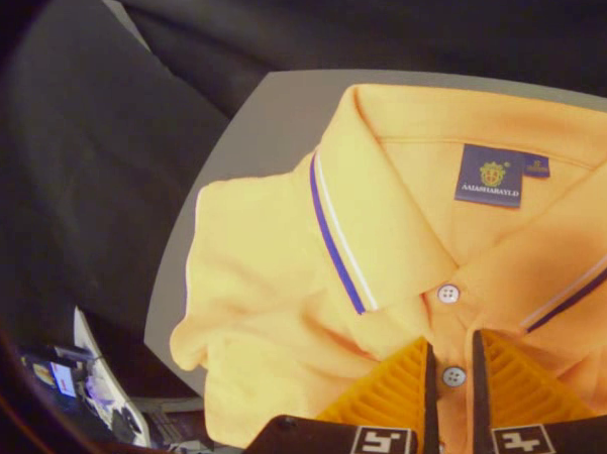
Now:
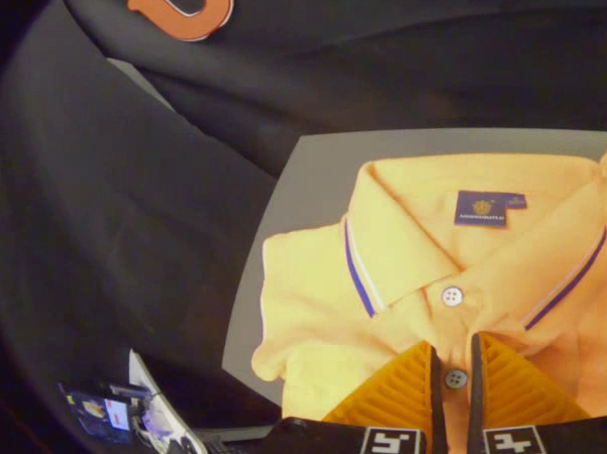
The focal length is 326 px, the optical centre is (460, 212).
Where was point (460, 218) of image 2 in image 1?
[462, 187]
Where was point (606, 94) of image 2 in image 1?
out of view
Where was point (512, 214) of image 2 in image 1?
[529, 184]
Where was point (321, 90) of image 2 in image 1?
[305, 38]
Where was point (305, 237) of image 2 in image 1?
[248, 188]
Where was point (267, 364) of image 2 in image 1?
[185, 349]
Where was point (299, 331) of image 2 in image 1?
[226, 310]
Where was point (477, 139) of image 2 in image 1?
[485, 89]
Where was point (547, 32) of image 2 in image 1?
[564, 7]
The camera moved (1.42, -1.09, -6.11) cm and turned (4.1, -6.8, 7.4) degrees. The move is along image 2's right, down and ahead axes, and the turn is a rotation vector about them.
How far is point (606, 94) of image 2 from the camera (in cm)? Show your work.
In image 1: out of view, so can't triangulate
Estimated depth ≈ 56.4 cm
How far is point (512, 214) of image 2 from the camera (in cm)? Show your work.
In image 1: (529, 184)
Lens distortion: small
Without the rotation = (529, 184) rotated by (-4.1, 6.8, -7.4) degrees = (567, 195)
Shift in x = 567 − 512 = 55 px
Pixels from centre = 567 − 460 = 107 px
Depth = (focal length × move right − pixels from centre × move ahead) ÷ shift = (326 × 1.42 − 107 × (-6.11)) ÷ 55 = (462.92 − (-653.77)) ÷ 55 = 1116.69 ÷ 55 = 20.3 cm
